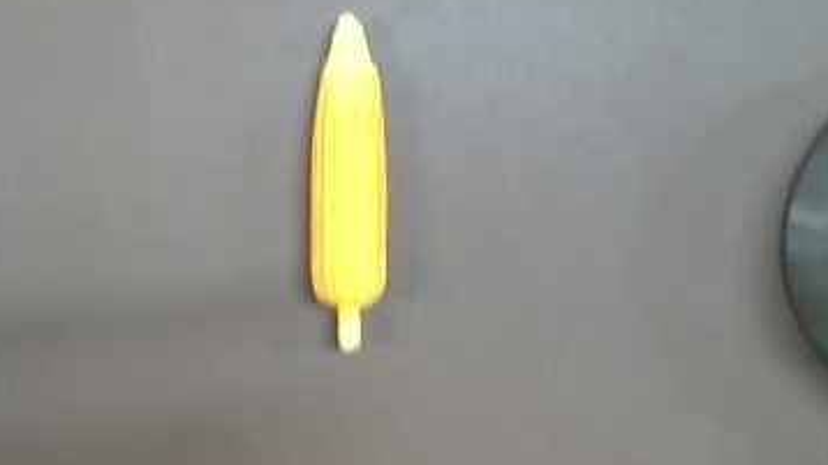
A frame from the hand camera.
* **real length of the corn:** 218 millimeters
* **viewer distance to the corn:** 552 millimeters
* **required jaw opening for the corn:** 49 millimeters
